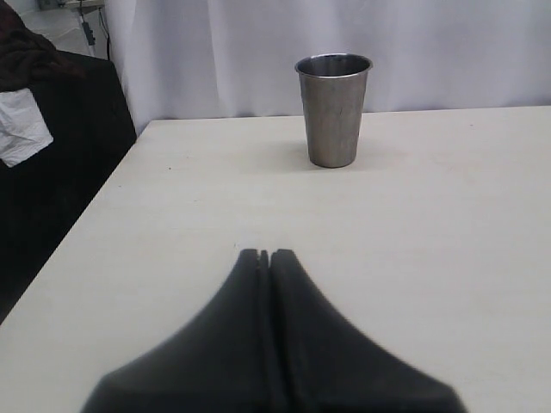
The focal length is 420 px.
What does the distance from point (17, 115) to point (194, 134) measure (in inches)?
8.99

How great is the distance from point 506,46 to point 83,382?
0.654 m

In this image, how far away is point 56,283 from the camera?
390mm

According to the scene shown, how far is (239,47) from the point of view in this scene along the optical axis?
2.027ft

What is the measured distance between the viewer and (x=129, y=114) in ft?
2.029

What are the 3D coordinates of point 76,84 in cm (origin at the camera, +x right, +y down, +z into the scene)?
(-24.9, -12.9, 53.9)

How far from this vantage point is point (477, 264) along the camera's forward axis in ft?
1.228

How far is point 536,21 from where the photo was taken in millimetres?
590

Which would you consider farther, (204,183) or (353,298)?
(204,183)

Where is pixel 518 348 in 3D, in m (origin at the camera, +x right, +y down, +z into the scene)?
(0.173, 0.114, 0.302)

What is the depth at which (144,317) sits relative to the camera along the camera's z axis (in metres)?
0.348

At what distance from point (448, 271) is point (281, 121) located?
1.205 feet

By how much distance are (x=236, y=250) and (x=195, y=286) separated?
2.17 inches

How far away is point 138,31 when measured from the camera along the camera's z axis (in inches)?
23.51

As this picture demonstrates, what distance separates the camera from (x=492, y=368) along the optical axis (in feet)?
0.952

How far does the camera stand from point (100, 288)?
38.0 cm

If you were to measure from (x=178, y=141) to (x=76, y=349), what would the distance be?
0.355m

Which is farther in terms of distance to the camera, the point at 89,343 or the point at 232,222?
the point at 232,222

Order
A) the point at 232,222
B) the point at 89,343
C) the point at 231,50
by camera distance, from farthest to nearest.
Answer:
1. the point at 231,50
2. the point at 232,222
3. the point at 89,343

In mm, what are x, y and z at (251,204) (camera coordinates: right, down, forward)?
(-25, 19, 476)

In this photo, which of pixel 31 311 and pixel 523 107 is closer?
pixel 31 311

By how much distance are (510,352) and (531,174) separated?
26.6 centimetres

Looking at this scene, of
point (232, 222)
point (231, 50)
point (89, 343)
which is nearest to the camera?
point (89, 343)
